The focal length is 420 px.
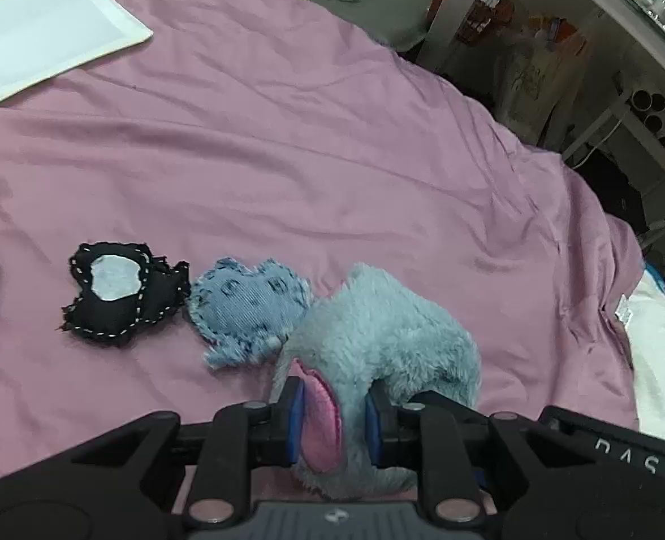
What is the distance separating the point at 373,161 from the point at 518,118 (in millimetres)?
538

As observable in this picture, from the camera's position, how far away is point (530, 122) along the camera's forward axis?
691mm

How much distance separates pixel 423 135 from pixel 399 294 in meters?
0.239

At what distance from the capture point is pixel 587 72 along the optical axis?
24.48 inches

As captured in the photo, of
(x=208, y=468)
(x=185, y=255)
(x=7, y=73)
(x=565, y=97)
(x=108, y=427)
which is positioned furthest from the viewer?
(x=565, y=97)

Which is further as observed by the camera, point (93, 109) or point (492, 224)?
point (492, 224)

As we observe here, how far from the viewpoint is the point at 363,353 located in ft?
0.440

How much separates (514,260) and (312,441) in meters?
0.255

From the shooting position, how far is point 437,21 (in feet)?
1.761

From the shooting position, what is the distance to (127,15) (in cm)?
32.2

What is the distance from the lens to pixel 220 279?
0.207 metres

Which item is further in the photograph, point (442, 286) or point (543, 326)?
point (543, 326)

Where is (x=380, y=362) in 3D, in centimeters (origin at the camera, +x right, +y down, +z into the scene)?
(1.6, 3.1, 13.6)

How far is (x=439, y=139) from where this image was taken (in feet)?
1.163

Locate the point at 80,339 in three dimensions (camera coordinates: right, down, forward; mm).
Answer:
(-125, 33, 179)

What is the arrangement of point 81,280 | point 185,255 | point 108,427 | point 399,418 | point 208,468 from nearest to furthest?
point 208,468 → point 399,418 → point 108,427 → point 81,280 → point 185,255

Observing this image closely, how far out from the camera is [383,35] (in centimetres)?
51.8

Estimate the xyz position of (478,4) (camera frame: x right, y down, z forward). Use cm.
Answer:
(22.7, -41.8, 53.5)

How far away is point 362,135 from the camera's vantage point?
0.327 meters

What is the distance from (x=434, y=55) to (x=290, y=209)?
50.5cm

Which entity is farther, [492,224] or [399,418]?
[492,224]

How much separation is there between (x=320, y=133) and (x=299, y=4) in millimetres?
232

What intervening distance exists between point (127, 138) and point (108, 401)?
174 millimetres
